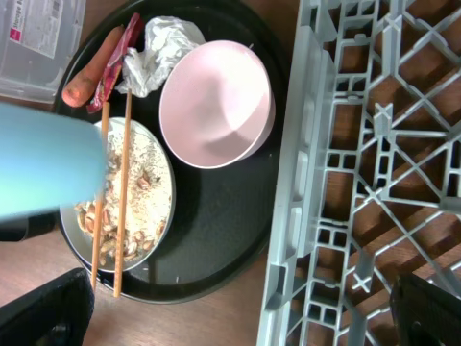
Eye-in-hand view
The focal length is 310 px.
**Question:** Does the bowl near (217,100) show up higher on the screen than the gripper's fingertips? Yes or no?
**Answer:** Yes.

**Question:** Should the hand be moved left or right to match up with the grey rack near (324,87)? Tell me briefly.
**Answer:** Right, I think.

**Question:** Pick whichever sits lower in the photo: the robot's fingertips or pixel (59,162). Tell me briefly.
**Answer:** In the photo, the robot's fingertips appear lower than pixel (59,162).

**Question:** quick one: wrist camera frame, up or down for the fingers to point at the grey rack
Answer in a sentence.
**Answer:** Go up.

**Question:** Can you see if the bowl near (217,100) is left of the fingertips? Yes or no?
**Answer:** yes

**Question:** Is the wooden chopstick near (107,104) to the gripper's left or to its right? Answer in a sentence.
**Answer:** For the wooden chopstick near (107,104), it's left.

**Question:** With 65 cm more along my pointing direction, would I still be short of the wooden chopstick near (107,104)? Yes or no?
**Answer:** no

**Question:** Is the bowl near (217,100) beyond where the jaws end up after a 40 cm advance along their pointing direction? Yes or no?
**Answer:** no

